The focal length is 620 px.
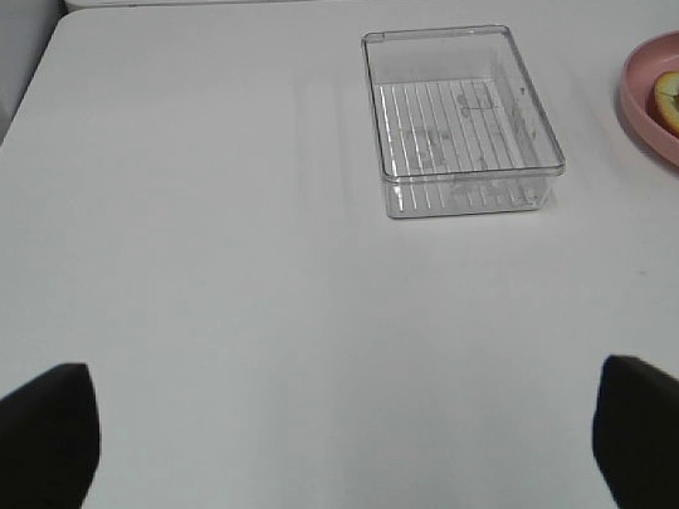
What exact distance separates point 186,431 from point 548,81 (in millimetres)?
447

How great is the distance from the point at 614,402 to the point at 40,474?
9.9 cm

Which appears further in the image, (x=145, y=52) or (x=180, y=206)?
(x=145, y=52)

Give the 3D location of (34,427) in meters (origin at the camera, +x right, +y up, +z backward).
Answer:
(-0.047, -0.027, -0.099)

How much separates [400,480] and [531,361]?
0.115 m

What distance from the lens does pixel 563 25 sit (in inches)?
25.32

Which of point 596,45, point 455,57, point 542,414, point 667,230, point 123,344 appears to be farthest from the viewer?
point 596,45

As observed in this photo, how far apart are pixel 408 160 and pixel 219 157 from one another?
160 millimetres

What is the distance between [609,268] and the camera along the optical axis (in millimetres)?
444

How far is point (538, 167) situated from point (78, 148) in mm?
379

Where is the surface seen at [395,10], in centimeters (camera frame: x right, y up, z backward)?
(6.1, 26.4, -66.9)

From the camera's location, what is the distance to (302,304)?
42.9cm

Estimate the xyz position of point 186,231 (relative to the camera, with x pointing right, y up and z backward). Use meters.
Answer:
(-0.116, 0.017, -0.473)

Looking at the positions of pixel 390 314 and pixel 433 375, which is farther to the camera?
pixel 390 314

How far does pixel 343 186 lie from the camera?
50.1 centimetres

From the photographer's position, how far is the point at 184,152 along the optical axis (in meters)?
0.530

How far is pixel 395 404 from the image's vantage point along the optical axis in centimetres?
38.1

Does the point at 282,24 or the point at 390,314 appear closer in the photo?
the point at 390,314

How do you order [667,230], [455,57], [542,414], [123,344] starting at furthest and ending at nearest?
[455,57] → [667,230] → [123,344] → [542,414]

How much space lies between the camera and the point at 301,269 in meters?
0.449

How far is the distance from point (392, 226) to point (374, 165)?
7.0 centimetres

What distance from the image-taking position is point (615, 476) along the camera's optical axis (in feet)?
0.376

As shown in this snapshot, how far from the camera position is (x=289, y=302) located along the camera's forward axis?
43.1 cm
